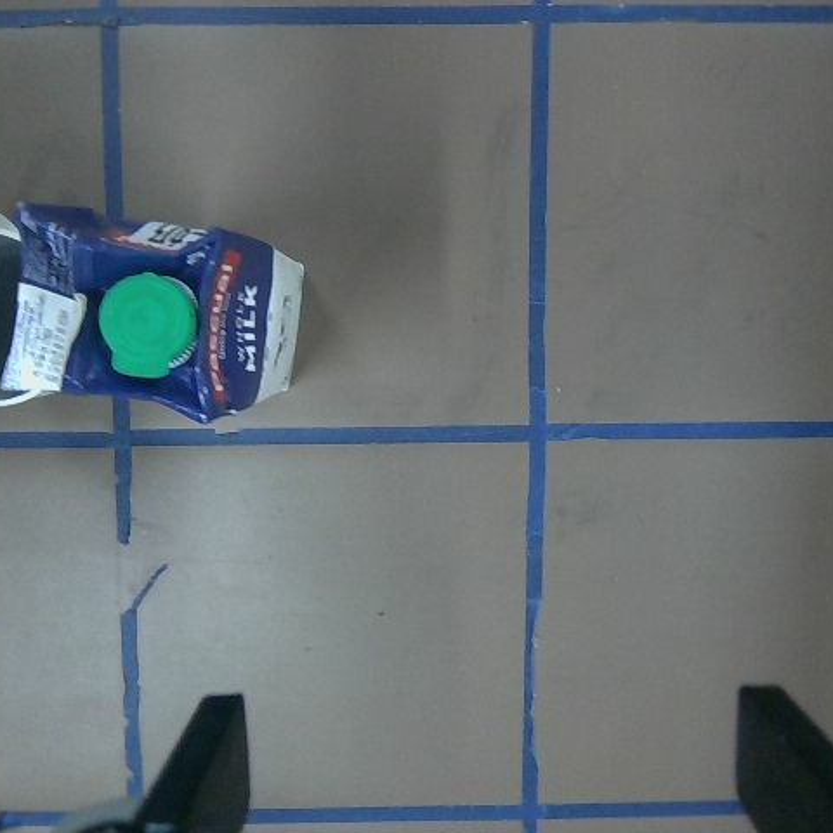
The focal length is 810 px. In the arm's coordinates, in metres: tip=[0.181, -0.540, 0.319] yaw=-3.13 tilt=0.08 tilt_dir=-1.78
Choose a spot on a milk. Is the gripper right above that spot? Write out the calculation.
Milk: at (209, 330)
Spot straight below the gripper: (440, 495)
Offset right in the image ≈ -0.093 m
Offset up in the image ≈ 0.088 m
Image right, in the arm's axes = (cos(yaw), sin(yaw)) = (cos(-3.13), sin(-3.13)) = (-1.000, -0.012)
Image up, in the arm's axes = (-sin(yaw), cos(yaw)) = (0.012, -1.000)
Move = offset right × image right + offset up × image up = -0.093 × (-1.000, -0.012) + 0.088 × (0.012, -1.000) = (0.094, -0.087) m
Target = tip + move = (0.181, -0.540) + (0.094, -0.087) = (0.275, -0.627) m
Length of the move = √(0.094² + (-0.087)²) = 0.128 m
Lined up (within 0.02 m)? 0.128 ≥ 0.02, so no
